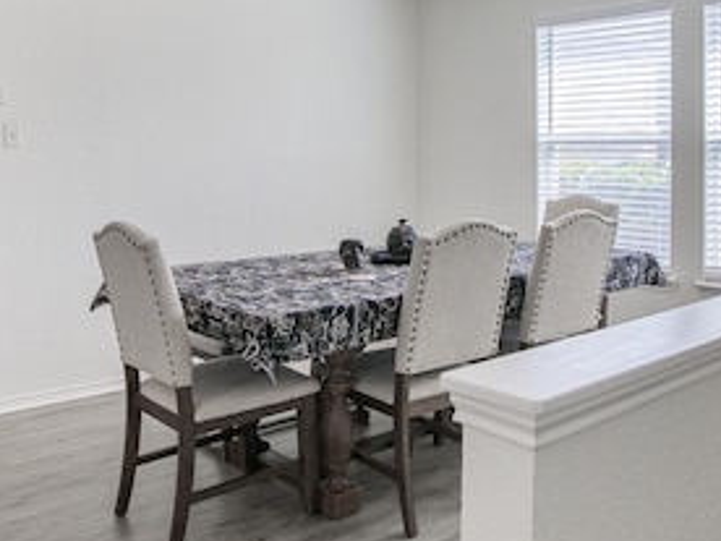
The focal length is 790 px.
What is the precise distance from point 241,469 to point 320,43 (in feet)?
9.04

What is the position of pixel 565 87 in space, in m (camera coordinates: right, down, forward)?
(1.22, -1.09, 4.56)

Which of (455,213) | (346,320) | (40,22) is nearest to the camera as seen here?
(346,320)

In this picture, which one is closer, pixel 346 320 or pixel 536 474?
pixel 536 474

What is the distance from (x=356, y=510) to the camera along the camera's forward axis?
9.46 ft

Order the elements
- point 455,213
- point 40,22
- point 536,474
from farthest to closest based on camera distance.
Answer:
point 455,213, point 40,22, point 536,474

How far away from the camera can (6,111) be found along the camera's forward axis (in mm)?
3797

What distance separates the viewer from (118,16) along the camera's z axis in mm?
4061

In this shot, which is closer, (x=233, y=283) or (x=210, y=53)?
(x=233, y=283)

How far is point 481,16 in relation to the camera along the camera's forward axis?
16.2 ft

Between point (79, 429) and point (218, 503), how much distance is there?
3.48 ft

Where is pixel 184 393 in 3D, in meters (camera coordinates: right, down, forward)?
(-0.53, 0.35, 2.50)

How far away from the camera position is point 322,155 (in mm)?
5032

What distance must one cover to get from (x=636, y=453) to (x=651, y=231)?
3.17m

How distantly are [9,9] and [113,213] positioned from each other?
113cm

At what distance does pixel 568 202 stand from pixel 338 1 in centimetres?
206

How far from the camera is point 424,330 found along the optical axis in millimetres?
2612

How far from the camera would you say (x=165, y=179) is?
172 inches

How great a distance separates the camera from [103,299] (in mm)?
3073

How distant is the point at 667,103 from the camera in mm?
4069

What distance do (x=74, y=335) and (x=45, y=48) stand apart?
4.75ft

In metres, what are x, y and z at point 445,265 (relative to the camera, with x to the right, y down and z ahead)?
(0.27, -0.03, 2.54)

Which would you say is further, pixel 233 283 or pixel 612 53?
pixel 612 53
